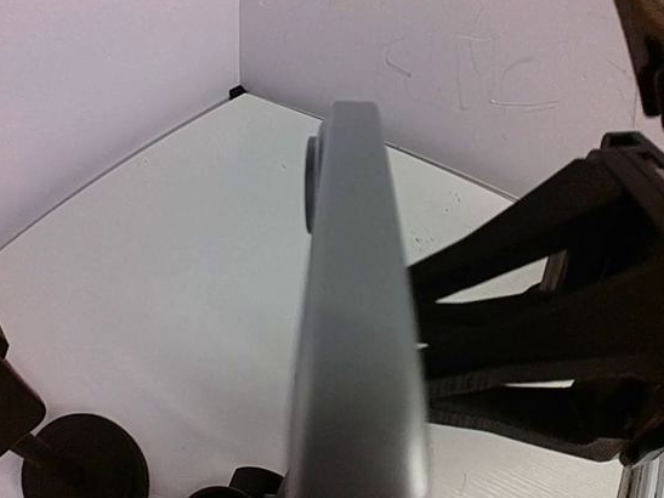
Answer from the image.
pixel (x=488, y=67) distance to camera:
48.4cm.
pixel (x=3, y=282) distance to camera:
34.3cm.
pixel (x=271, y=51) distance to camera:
65.2cm.
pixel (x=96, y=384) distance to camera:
29.3cm.
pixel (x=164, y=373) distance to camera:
30.9cm.
